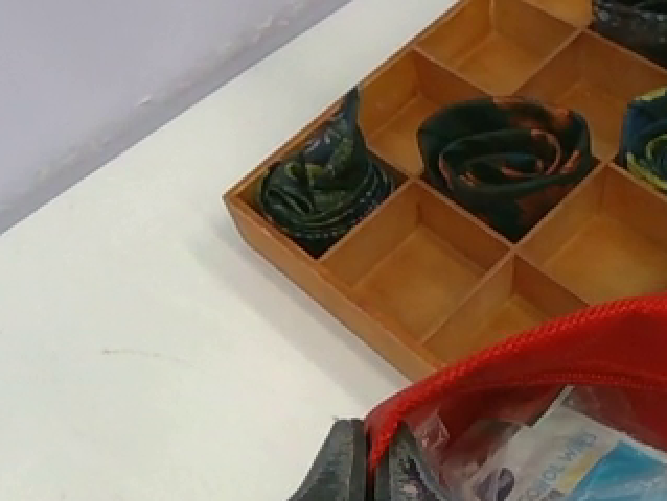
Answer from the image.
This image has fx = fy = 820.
Q: whats closer to the camera the brown wooden compartment tray seen at (415, 261) or the small red pouch seen at (655, 376)
Answer in JSON.
A: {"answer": "small red pouch"}
Q: Depth estimate for the point at (427, 174), please. (in millimeters) Answer in JSON.
A: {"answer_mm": 502}
Q: Is it the case that the point at (461, 320) lies farther from the camera than the point at (408, 165)? Answer in JSON.
A: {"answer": false}
Q: hey which is further back, the point at (312, 78) or the point at (279, 305)
Answer in JSON.
A: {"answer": "point at (312, 78)"}
Q: What's the distance between the point at (279, 305) and the small red pouch seen at (655, 376) in millimeters? Answer in JSON.
A: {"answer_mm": 366}
Q: How big is the depth gap between the point at (149, 103) and the point at (78, 456) in millimeters? Answer in JSON.
A: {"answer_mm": 152}
Q: Find the distance between the brown wooden compartment tray seen at (415, 261) and the point at (149, 103). (in millimeters) Answer in JSON.
A: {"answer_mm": 259}
